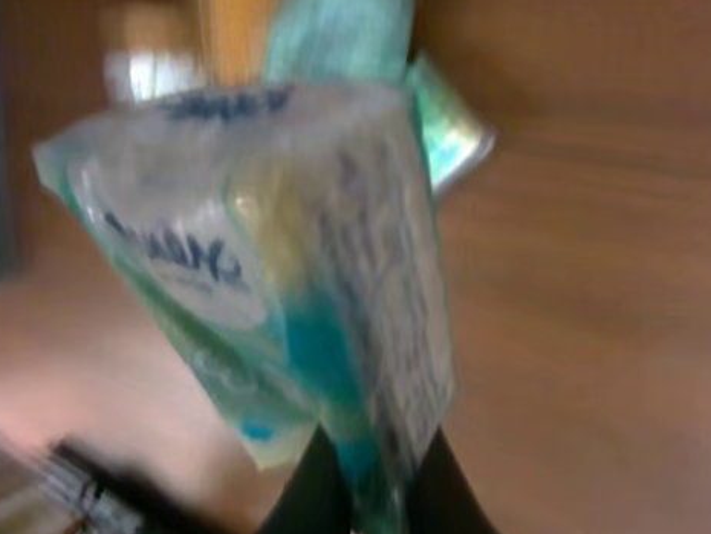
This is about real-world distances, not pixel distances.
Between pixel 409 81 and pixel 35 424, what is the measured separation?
1.977ft

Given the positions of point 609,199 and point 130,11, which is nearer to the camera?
point 609,199

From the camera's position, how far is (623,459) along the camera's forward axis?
0.776ft

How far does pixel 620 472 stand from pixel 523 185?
14.9cm

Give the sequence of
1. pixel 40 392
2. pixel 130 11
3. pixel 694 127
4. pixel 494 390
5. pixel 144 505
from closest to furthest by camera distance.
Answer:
pixel 694 127 → pixel 494 390 → pixel 130 11 → pixel 144 505 → pixel 40 392

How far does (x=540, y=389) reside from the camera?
0.253 metres

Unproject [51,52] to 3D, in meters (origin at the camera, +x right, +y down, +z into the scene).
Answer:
(-0.263, -0.185, 0.435)

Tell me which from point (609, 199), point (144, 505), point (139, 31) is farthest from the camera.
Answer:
point (144, 505)

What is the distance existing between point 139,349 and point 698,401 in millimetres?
412

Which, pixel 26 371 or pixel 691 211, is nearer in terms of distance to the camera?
pixel 691 211

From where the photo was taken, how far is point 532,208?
237 millimetres

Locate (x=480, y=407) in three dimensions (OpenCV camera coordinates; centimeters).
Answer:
(7.0, 7.8, 27.4)

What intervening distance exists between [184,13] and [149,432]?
35.6 cm

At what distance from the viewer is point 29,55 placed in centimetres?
45.4

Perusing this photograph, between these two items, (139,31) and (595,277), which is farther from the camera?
(139,31)

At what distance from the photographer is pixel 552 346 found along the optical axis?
245 mm

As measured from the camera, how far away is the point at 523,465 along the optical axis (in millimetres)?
266

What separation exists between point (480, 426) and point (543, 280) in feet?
0.303

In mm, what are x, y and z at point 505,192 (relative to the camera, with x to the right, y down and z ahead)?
(75, -37, 243)

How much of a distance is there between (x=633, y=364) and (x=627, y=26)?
150 millimetres

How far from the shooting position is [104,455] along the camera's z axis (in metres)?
0.520

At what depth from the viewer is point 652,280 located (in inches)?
8.45

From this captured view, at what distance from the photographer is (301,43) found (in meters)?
0.232
